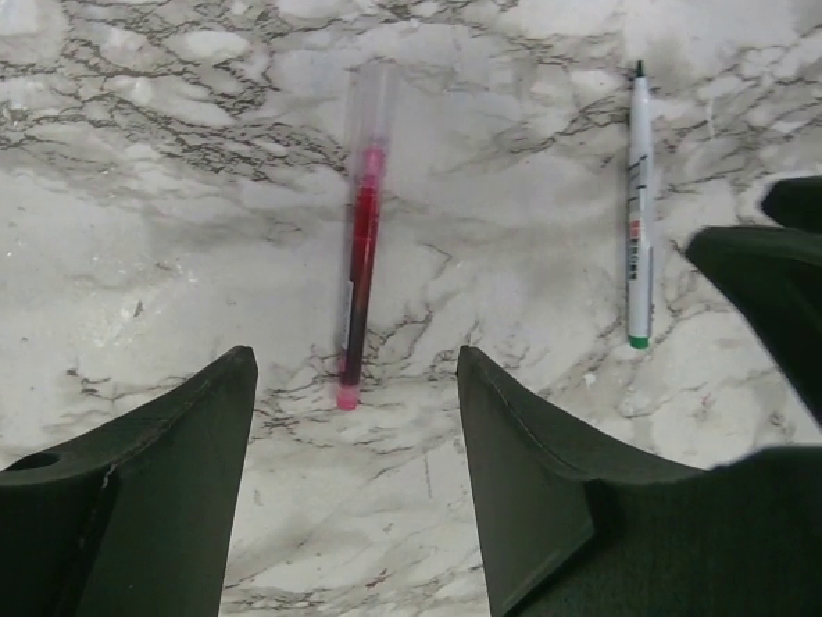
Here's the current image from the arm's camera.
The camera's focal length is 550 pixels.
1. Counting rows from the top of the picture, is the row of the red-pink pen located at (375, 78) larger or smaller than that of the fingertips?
smaller
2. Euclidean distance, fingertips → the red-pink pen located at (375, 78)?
0.113 metres
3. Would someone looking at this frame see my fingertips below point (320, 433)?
no
